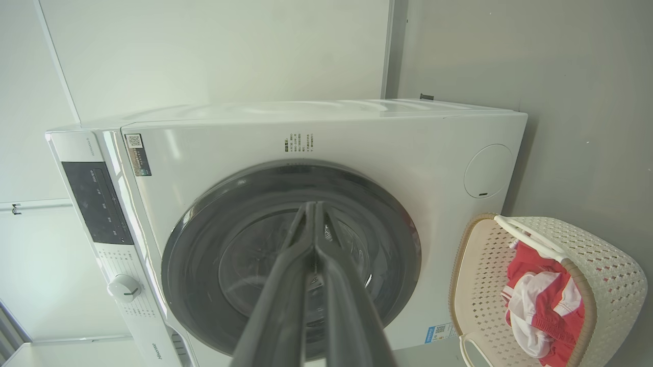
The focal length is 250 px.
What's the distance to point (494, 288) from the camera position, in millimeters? 541
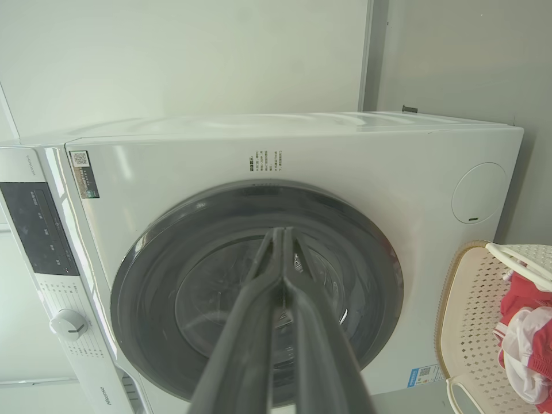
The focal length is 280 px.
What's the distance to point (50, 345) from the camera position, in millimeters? 1480
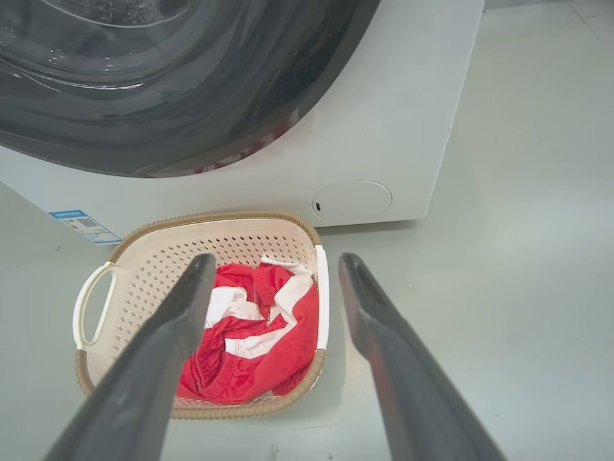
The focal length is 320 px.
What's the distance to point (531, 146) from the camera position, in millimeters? 577
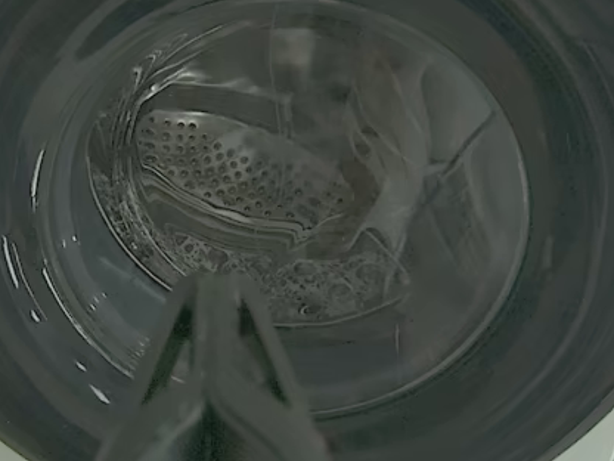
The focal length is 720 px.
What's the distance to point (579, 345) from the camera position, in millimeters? 463
